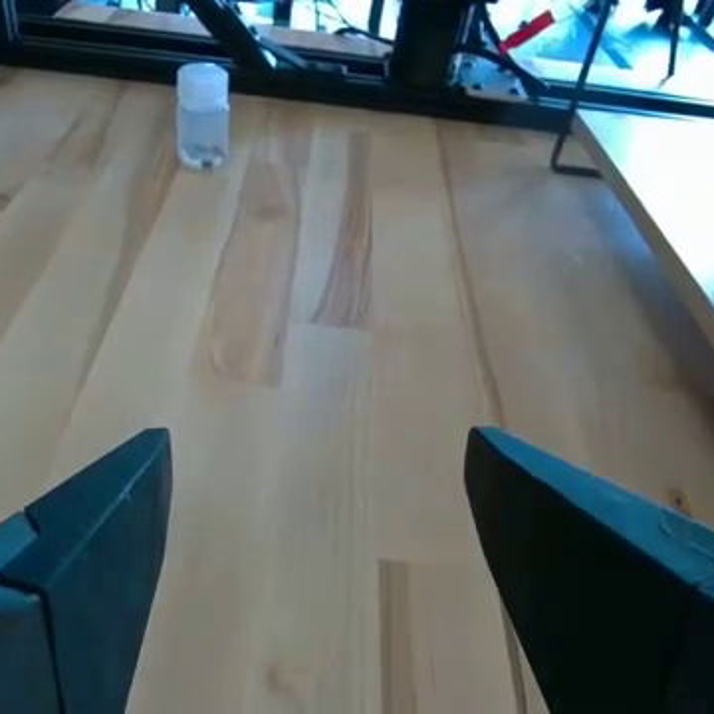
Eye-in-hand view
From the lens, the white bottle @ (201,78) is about sixteen inches away.
